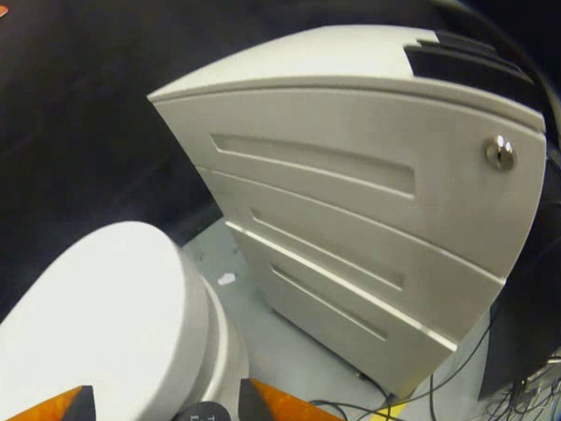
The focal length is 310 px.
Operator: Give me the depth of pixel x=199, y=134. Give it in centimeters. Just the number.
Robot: 34.8
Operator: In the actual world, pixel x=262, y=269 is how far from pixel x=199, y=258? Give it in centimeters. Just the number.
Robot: 48.5
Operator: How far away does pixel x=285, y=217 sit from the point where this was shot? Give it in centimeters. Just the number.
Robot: 36.4
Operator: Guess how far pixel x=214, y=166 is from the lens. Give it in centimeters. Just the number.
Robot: 38.9
